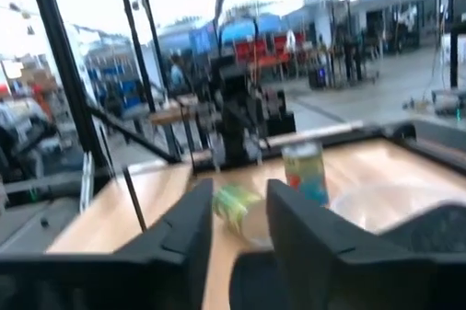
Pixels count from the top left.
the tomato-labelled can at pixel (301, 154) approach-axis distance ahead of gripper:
345mm.
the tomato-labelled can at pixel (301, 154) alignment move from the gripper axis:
127mm to the right, 127mm down.
